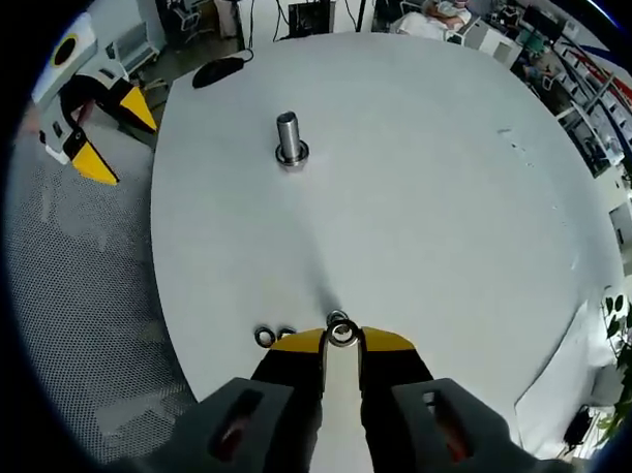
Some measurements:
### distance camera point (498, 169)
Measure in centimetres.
Around 23.4 centimetres

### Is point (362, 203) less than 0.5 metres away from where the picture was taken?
Yes

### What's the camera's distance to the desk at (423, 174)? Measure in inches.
Around 9.0 inches

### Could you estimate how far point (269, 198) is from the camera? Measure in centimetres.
Around 22.3 centimetres

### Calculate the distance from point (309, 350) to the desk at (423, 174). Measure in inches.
Around 9.1 inches

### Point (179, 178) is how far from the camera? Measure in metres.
Around 0.240 metres

